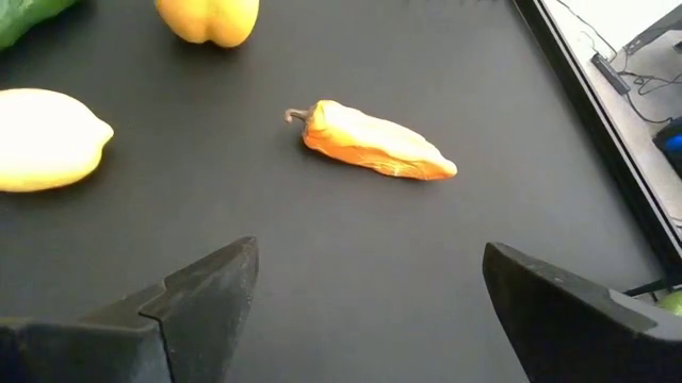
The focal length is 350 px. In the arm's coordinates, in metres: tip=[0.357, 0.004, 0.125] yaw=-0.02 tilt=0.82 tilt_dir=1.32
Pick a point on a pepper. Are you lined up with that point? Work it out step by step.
Pepper: at (363, 139)
Where the gripper would land if it went straight down: (312, 303)
Offset right in the image ≈ 0.029 m
Offset up in the image ≈ 0.112 m
Image right, in the arm's axes = (cos(yaw), sin(yaw)) = (cos(-0.02), sin(-0.02)) = (1.000, -0.020)
Image up, in the arm's axes = (-sin(yaw), cos(yaw)) = (0.020, 1.000)
Move = offset right × image right + offset up × image up = 0.029 × (1.000, -0.020) + 0.112 × (0.020, 1.000) = (0.031, 0.111) m
Goal = tip + move = (0.357, 0.004) + (0.031, 0.111) = (0.388, 0.115) m
Distance to move = √(0.031² + 0.111²) = 0.115 m
Lined up (within 0.02 m)? 0.115 ≥ 0.02, so no
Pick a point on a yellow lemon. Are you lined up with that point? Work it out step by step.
Yellow lemon: at (55, 136)
Where the gripper would land if it went straight down: (312, 303)
Offset right in the image ≈ -0.146 m
Offset up in the image ≈ 0.073 m
Image right, in the arm's axes = (cos(yaw), sin(yaw)) = (cos(-0.02), sin(-0.02)) = (1.000, -0.020)
Image up, in the arm's axes = (-sin(yaw), cos(yaw)) = (0.020, 1.000)
Move = offset right × image right + offset up × image up = -0.146 × (1.000, -0.020) + 0.073 × (0.020, 1.000) = (-0.145, 0.076) m
Goal = tip + move = (0.357, 0.004) + (-0.145, 0.076) = (0.212, 0.080) m
Distance to move = √((-0.145)² + 0.076²) = 0.164 m
Lined up (within 0.02 m)? 0.164 ≥ 0.02, so no
